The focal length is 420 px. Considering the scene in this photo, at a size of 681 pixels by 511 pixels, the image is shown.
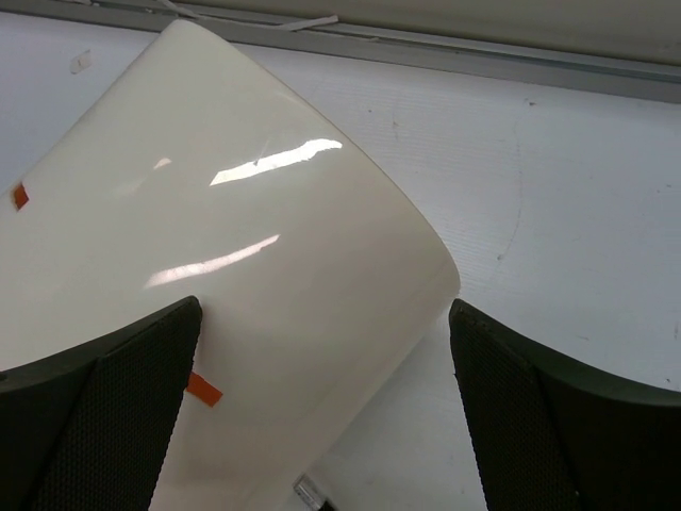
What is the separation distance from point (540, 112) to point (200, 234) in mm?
375

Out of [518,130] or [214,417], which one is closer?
[214,417]

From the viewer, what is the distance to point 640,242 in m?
0.368

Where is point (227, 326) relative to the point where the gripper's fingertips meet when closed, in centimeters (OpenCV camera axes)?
(-3.5, 0.7, 0.1)

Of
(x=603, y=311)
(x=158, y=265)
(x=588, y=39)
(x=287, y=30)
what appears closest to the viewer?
(x=158, y=265)

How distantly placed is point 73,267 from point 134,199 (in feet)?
0.112

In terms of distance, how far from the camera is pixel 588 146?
1.277ft

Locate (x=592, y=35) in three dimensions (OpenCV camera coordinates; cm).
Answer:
(24.0, -21.6, 39.3)

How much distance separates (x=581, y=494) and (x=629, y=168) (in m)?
0.403

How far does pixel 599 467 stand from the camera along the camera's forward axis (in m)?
0.064

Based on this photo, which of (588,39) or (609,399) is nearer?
(609,399)

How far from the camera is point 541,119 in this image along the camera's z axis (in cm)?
40.0

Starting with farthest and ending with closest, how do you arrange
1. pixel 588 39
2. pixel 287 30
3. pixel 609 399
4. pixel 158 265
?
pixel 287 30
pixel 588 39
pixel 158 265
pixel 609 399

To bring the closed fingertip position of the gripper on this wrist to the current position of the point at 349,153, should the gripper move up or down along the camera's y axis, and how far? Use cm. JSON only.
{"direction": "up", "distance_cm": 5.8}

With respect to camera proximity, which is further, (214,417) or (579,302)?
(579,302)

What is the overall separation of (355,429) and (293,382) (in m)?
0.238

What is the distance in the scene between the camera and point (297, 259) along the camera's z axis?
0.154m

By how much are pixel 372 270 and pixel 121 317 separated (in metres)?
0.096

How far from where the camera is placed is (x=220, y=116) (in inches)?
6.27

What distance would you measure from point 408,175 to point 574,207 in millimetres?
155

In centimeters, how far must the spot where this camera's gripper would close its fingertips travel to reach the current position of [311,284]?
1.2

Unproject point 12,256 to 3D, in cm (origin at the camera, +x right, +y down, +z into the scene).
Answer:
(-12.7, -0.2, 15.9)

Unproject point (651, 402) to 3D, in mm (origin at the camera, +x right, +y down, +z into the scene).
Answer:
(44, 20, 59)

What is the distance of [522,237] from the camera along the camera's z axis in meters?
0.382

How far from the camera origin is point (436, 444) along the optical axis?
1.183 feet

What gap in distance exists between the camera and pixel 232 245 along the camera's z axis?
15.2 centimetres

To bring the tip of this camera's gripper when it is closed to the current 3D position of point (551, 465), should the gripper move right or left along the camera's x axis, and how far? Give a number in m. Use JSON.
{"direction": "right", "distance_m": 0.046}
